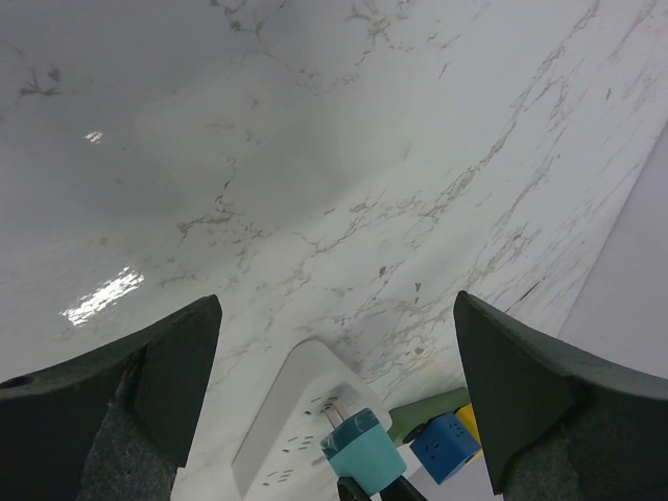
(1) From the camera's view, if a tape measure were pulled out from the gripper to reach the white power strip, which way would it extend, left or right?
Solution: Left
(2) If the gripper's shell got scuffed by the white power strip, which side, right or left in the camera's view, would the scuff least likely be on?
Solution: Right
